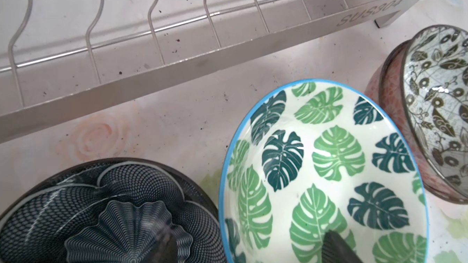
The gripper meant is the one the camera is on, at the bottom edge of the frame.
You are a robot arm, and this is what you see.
the leaf bowl at [323, 158] left/right from fingers: 55 millimeters to the right
the leaf bowl at [323, 158] along-axis offset from the gripper tips: 79 millimeters
